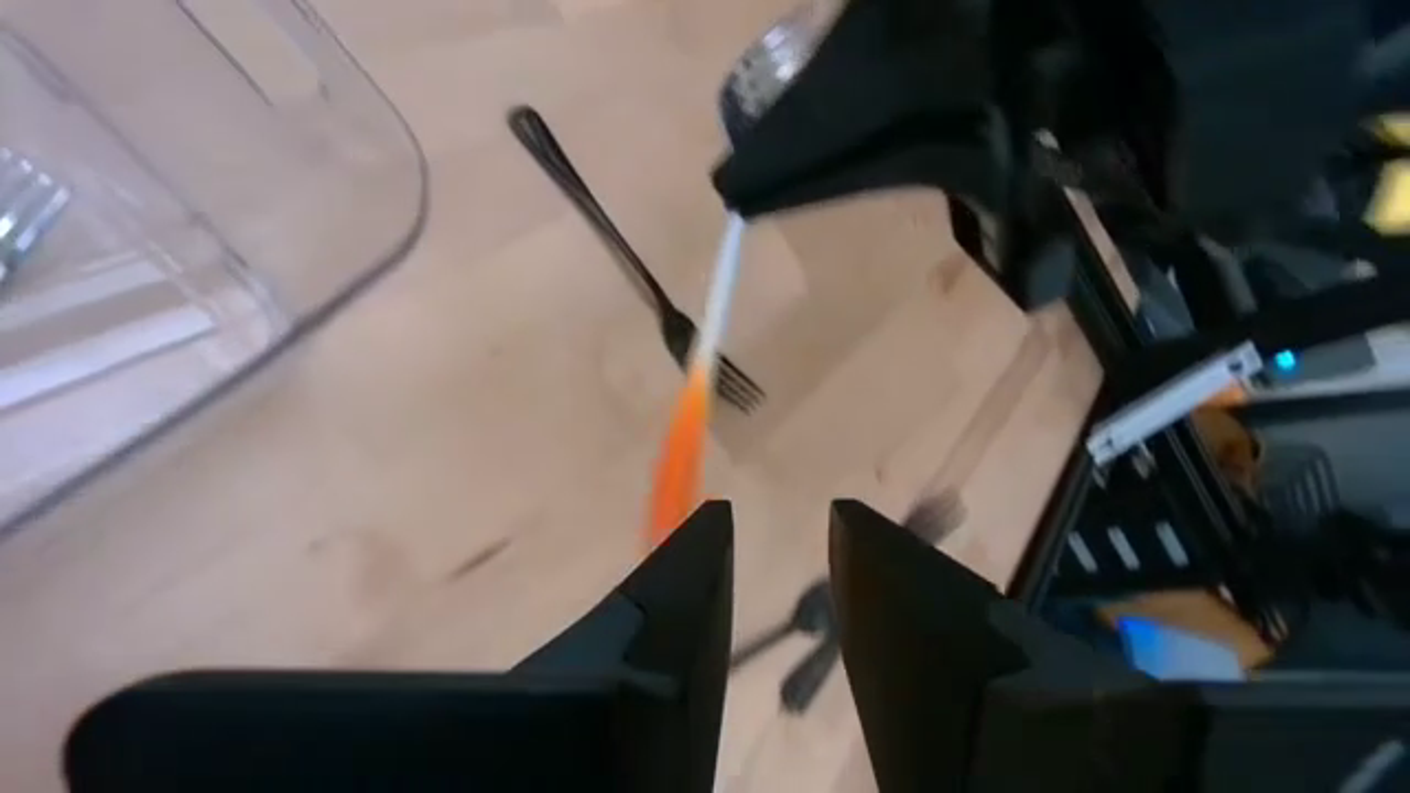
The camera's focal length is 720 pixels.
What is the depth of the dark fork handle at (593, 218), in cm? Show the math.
True span ≈ 11.7 cm
Edge pixels: (515, 108), (663, 316)
Span in the image = √((663 - 515)² + (316 - 108)²) = 255 px
Distance from the camera = focal length × true span / span in the image = 720 × 11.7 / 255 = 33.0 cm
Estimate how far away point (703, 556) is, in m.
0.083
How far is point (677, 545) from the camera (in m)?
0.088
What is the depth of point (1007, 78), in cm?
18.8
